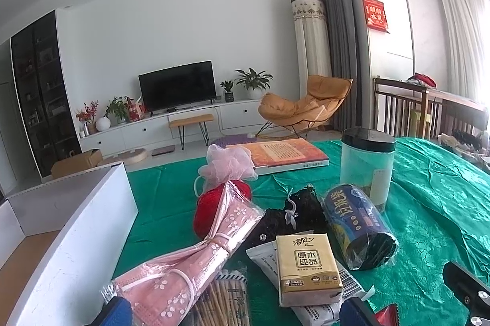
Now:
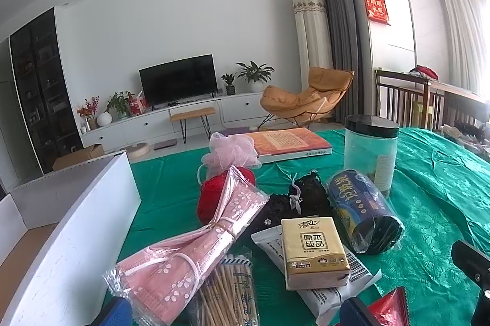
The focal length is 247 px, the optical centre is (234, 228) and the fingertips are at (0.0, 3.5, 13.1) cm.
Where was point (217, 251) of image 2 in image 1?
[212, 268]
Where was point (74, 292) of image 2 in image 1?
[72, 305]
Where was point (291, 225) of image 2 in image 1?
[286, 242]
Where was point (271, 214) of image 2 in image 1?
[267, 229]
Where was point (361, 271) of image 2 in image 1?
[354, 288]
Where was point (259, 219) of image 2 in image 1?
[254, 234]
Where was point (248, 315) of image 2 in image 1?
out of view
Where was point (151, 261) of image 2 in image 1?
[147, 277]
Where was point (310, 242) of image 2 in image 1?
[304, 260]
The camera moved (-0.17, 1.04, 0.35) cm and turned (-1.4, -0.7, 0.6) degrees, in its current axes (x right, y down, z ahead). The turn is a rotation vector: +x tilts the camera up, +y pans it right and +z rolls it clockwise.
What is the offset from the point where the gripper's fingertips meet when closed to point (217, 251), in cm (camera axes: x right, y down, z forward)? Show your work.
In image 1: (212, 268)
Lens distortion: small
With the camera's turn undone = (212, 268) rotated by (1.4, 0.7, -0.6) degrees = (215, 262)
Shift in y = 262 − 251 = 11 px
Pixels from centre = 262 − 228 = 34 px
Depth = (focal length × move down − pixels from centre × move ahead) ÷ shift = (247 × 1.04 − 34 × 0.35) ÷ 11 = (256.88 − 11.9) ÷ 11 = 244.98 ÷ 11 = 22.3 cm
Right of the camera = (x − centre x) × depth ÷ focal length = (217 − 234) × 22.3 ÷ 247 = -1.5 cm
Down from the camera = (y − centre y) × depth ÷ focal length = (251 − 228) × 22.3 ÷ 247 = 2.1 cm
From the fingertips = (right, down, depth) − fingertips = (-1.5, 2.1, 22.3) − (0.0, 3.5, 13.1) = (-1.5, -1.4, 9.2) cm
Between the fingers? no
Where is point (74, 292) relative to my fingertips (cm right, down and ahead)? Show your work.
In image 1: (72, 305)
Lens distortion: too large to triangulate
Estimated depth ≈ 19.6 cm
Right of the camera ≈ -15.4 cm
Down from the camera ≈ 6.2 cm
From the fingertips = (right, down, depth) − fingertips = (-15.4, 6.2, 19.6) − (0.0, 3.5, 13.1) = (-15.4, 2.7, 6.5) cm
Between the fingers? no
